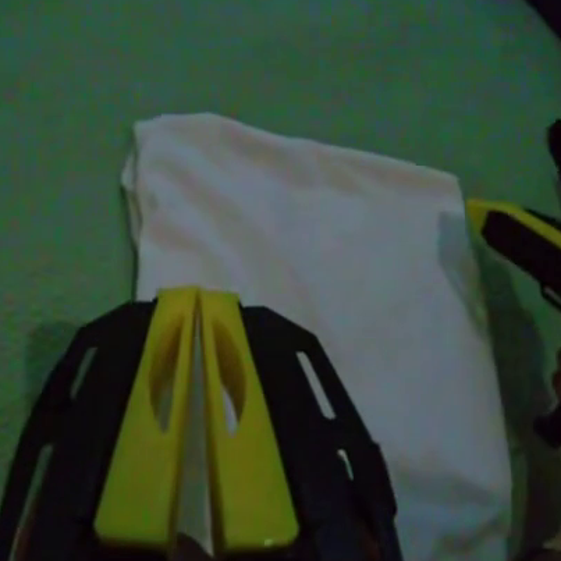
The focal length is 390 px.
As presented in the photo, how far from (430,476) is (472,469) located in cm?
4.9

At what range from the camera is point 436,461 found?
0.294 metres

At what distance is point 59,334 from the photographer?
0.225m

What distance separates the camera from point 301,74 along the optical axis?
1.270 ft

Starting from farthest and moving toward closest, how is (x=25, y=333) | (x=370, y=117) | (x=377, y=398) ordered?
(x=370, y=117) > (x=377, y=398) > (x=25, y=333)

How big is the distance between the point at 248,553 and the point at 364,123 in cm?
40.6

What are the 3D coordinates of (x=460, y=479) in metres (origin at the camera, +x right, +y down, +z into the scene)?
(0.162, 0.164, 0.296)

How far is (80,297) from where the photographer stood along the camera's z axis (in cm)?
23.8

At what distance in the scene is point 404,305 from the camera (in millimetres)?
327

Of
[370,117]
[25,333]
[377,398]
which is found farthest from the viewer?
[370,117]

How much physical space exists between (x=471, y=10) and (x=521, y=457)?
85.8 cm

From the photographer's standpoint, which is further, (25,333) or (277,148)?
(277,148)

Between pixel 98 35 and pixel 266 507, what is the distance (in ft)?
1.357

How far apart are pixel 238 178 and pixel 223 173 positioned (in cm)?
1.3

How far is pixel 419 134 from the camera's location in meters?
0.424

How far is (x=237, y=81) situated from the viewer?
35.0 cm

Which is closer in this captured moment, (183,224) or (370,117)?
(183,224)

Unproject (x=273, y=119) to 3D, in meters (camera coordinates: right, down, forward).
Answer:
(-0.003, -0.148, 0.347)

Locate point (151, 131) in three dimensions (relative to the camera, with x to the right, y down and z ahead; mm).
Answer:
(-98, -119, 285)

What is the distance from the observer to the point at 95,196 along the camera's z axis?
0.261 m

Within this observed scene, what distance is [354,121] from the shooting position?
0.388 meters

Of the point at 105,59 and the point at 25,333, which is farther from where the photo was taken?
the point at 105,59

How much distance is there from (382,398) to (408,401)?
1.04 inches
